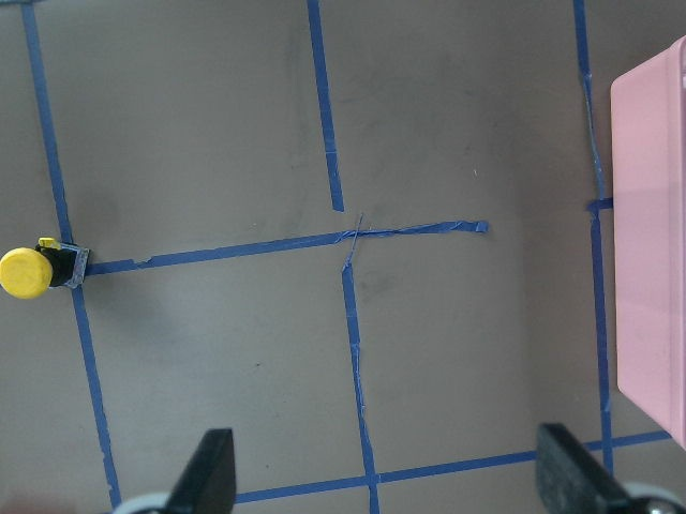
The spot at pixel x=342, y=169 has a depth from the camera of 45 centimetres.
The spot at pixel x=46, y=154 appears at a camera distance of 43 centimetres.
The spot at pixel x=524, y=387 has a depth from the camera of 47 centimetres.
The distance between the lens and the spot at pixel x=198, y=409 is 46 centimetres.
